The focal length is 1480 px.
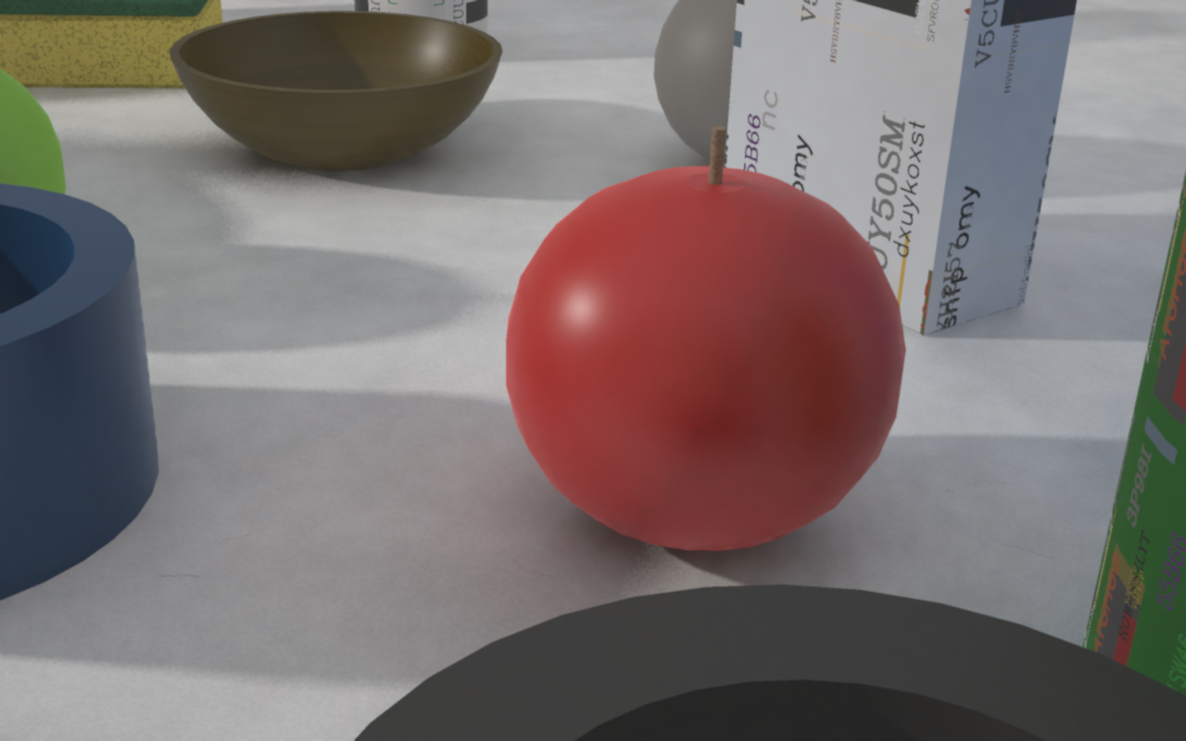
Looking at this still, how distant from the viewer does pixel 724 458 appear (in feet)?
0.822

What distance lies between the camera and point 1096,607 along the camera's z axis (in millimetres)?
232

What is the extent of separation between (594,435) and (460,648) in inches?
1.71

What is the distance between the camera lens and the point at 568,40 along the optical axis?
0.648 metres

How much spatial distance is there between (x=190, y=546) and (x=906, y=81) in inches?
7.96

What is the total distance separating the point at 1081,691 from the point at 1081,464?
156 mm

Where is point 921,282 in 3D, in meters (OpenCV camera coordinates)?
(0.083, -0.022, 0.375)

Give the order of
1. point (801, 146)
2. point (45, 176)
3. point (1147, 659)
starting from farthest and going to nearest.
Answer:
point (801, 146)
point (45, 176)
point (1147, 659)

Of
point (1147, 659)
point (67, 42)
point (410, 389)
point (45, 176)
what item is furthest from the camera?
point (67, 42)

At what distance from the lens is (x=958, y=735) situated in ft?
0.567

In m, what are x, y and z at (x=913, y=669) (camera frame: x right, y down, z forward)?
(0.038, 0.036, 0.177)

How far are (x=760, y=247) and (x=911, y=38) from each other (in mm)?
131

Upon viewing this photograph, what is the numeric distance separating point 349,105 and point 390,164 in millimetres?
47

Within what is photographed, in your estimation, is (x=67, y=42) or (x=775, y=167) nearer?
(x=775, y=167)

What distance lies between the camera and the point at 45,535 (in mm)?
267

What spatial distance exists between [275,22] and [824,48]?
0.226m

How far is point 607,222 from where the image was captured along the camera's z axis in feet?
0.861

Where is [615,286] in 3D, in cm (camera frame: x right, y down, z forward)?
(0.4, -1.4, 25.3)

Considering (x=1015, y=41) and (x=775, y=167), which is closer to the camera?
(x=1015, y=41)

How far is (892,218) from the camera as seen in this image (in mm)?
378

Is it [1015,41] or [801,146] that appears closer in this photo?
[1015,41]

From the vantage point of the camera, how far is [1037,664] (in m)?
0.179

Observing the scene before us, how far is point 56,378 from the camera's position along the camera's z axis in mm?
260
